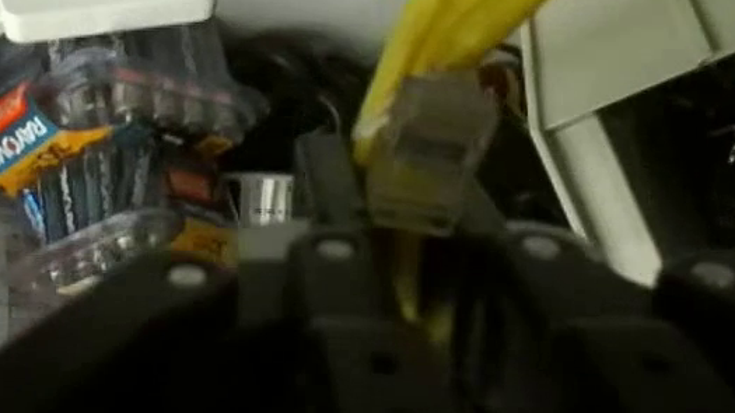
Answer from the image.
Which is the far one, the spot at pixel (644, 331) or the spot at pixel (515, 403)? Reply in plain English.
The spot at pixel (515, 403) lies farther out.

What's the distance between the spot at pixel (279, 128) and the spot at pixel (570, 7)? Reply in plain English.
About 12.1 cm, straight-line.

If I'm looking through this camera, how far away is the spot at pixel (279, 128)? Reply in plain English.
It's 39.6 cm away.

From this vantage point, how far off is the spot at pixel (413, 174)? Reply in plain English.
Roughly 14.7 cm.

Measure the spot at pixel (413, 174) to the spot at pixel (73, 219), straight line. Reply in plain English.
About 22.4 cm apart.

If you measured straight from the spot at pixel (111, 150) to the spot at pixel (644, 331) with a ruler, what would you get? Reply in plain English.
Just about 25.7 cm.

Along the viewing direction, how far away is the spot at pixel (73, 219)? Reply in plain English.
The depth is 34.4 cm.

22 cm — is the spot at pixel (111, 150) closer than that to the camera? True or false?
False.

